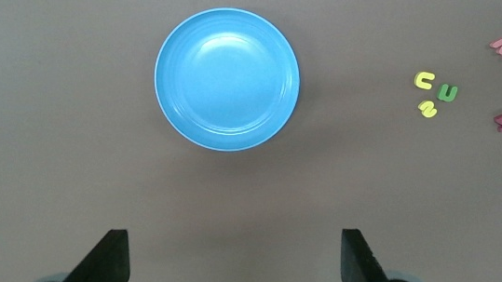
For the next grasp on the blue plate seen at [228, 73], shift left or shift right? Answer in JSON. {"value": "left"}
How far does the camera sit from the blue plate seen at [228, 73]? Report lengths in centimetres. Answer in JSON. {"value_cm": 51.0}
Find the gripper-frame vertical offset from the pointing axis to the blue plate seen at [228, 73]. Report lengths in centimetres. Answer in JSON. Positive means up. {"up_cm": 7.0}
